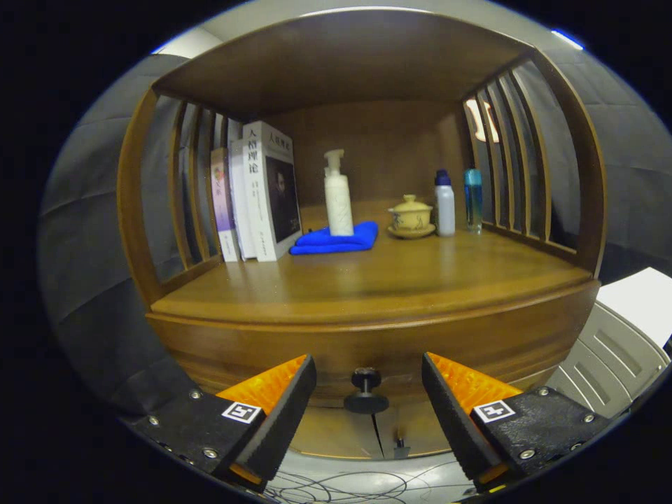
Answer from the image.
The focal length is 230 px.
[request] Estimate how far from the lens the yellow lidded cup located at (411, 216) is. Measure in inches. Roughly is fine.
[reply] 15 in, roughly.
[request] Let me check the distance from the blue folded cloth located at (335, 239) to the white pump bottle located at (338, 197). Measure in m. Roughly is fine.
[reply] They're about 0.09 m apart.
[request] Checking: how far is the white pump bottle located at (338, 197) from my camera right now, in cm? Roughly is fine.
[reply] 39 cm, roughly.
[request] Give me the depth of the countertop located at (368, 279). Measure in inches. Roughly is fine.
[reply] I'd estimate 10 in.
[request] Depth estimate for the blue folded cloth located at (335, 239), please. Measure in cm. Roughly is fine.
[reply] About 37 cm.
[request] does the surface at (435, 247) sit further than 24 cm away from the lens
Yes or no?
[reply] yes
